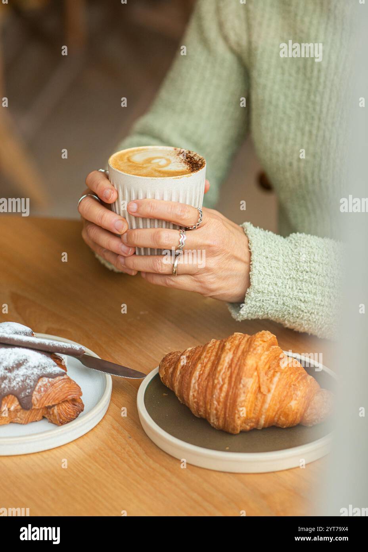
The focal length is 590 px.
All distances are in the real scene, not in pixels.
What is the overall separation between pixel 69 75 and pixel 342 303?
3823 millimetres

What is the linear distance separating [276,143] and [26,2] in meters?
3.17

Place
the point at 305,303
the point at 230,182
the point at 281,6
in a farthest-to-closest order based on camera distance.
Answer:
the point at 230,182 → the point at 281,6 → the point at 305,303

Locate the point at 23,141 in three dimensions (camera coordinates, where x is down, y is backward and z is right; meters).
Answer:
(-0.70, -3.08, -0.84)

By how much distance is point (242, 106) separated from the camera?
118cm

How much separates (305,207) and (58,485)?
0.74 meters

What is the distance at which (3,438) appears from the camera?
559 mm

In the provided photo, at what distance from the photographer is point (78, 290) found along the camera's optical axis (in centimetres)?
90

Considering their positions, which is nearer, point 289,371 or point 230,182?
point 289,371

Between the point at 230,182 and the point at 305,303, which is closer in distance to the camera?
the point at 305,303

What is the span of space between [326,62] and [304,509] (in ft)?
2.48

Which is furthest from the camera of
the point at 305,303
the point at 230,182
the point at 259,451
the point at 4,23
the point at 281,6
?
the point at 4,23

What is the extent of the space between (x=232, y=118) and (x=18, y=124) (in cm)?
229

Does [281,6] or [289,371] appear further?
[281,6]

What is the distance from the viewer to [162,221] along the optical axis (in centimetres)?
71

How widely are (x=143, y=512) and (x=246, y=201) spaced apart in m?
2.31

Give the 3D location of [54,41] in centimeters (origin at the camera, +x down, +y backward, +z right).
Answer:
(-154, -388, -85)

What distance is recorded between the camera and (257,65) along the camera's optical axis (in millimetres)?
1065

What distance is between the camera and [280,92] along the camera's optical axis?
41.6 inches

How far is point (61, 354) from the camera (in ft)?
2.20

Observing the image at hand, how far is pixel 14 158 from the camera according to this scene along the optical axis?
2.63 meters

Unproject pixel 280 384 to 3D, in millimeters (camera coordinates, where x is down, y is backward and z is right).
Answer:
(104, -568, 93)

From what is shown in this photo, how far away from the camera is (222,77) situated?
1.14 meters
